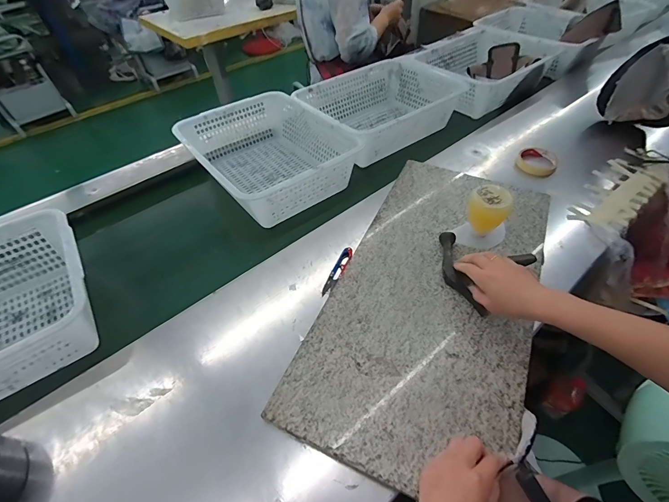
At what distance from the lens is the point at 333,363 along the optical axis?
0.470 metres

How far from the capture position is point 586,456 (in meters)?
0.990

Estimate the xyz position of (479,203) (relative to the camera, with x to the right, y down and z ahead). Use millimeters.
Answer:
(236, -77, 553)

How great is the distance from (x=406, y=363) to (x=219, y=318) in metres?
0.298

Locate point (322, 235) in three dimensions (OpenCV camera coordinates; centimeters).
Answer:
(-2.3, -2.8, 66.3)

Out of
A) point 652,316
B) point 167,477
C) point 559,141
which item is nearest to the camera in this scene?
point 167,477

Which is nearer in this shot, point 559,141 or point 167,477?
point 167,477

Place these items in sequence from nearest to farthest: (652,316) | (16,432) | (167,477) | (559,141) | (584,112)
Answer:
(167,477) → (16,432) → (652,316) → (559,141) → (584,112)

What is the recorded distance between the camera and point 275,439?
431 mm

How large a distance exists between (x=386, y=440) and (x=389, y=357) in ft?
0.347

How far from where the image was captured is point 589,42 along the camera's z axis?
1071mm

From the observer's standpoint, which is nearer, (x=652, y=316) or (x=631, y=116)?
(x=652, y=316)

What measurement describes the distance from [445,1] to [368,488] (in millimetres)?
2106

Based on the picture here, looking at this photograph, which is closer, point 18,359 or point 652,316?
point 18,359

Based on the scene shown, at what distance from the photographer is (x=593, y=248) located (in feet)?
2.023

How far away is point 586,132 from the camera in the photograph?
87.7cm

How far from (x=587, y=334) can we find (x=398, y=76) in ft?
3.079

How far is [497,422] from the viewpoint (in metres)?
0.413

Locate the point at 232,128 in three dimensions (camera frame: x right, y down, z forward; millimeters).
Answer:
(-267, -321, 921)

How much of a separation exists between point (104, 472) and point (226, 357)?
0.187 meters

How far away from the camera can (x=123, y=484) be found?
40.3 centimetres

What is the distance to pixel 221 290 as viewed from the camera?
59.2 cm

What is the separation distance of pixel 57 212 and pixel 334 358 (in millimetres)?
562
